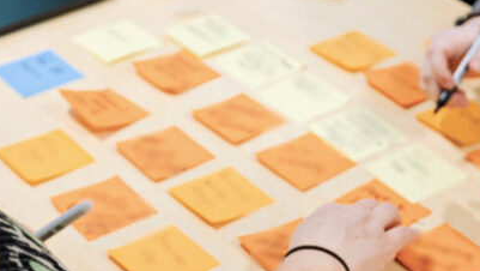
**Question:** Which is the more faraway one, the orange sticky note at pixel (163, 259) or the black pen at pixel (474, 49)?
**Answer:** the black pen

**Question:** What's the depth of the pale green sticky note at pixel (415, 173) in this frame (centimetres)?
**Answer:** 117.9 cm

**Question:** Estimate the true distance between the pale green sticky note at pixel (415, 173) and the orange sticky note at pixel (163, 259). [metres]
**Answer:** 0.262 m

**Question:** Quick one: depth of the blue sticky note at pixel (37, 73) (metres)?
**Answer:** 1.231 m

